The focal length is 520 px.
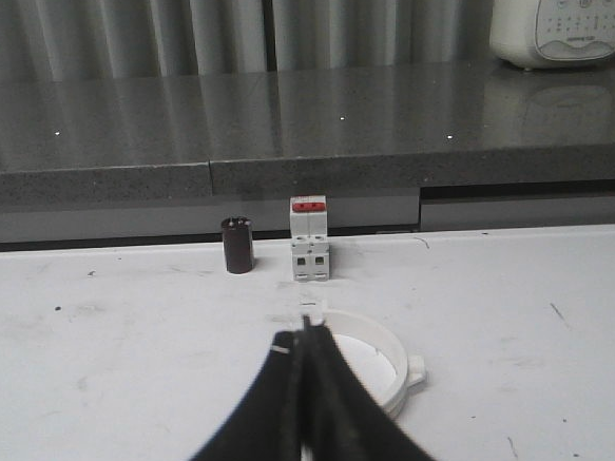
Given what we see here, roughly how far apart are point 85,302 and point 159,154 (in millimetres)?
189

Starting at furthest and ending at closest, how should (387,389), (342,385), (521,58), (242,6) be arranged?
(242,6), (521,58), (387,389), (342,385)

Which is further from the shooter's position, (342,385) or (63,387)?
(63,387)

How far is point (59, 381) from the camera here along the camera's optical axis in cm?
39.5

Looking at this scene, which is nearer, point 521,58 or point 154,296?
point 154,296

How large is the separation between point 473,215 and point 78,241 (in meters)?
0.456

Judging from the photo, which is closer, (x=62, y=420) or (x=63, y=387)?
(x=62, y=420)

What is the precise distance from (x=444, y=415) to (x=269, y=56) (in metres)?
0.958

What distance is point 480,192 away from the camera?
1.940 ft

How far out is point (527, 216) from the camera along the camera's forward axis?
1.951 ft

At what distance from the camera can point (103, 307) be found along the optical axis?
485 millimetres

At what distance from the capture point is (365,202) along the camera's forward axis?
58.5cm

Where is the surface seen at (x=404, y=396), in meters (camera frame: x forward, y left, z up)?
(0.362, -0.067, -0.114)

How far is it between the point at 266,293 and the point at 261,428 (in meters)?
0.419

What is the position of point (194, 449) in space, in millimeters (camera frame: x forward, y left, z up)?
(332, 72, -139)

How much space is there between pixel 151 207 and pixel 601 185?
1.637ft

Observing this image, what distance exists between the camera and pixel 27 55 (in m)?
1.165

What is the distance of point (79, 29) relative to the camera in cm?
113.1

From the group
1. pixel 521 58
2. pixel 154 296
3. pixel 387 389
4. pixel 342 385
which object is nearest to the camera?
pixel 342 385

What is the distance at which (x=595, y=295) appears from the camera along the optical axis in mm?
466

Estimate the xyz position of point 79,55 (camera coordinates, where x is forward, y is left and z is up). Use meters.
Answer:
(1.150, 0.507, 0.389)

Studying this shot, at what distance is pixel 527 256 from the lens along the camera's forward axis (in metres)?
0.533

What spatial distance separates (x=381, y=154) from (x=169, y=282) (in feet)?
0.842
